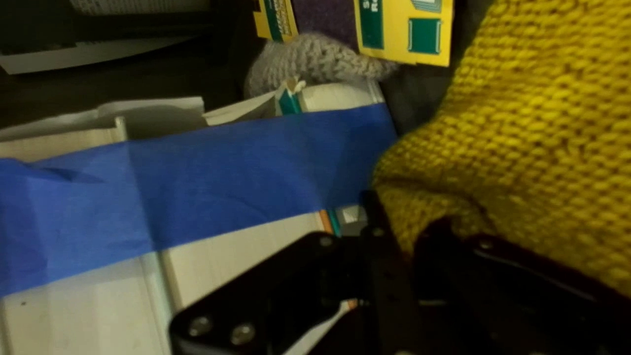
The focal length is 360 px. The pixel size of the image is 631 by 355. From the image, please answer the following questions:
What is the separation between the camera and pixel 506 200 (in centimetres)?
12.2

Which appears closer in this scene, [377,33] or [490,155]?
[490,155]

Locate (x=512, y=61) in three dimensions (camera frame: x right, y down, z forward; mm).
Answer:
(63, -37, 117)

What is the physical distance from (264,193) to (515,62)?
104mm

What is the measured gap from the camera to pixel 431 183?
0.451 ft

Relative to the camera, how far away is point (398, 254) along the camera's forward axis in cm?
10.9

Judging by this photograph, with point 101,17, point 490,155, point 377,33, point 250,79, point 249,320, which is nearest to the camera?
point 249,320

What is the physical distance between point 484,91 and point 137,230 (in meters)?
0.136

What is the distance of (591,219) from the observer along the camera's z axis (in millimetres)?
105

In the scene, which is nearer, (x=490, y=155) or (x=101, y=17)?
(x=490, y=155)

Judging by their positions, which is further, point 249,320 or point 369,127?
point 369,127

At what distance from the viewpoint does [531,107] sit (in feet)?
0.366

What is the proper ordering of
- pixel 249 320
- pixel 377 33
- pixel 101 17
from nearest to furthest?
pixel 249 320 → pixel 377 33 → pixel 101 17

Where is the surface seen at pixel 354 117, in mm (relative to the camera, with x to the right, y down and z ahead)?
(19, -29, 175)

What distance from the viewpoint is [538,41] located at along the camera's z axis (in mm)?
111

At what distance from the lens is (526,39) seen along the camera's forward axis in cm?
11.3

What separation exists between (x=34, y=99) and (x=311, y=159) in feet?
1.089

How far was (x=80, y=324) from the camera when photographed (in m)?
0.138

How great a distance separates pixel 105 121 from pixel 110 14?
8.17 inches

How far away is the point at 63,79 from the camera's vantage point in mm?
360

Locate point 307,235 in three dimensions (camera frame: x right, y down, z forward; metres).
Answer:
(-0.003, 0.020, 0.123)

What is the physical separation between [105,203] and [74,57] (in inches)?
11.35

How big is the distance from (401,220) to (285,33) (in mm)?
147
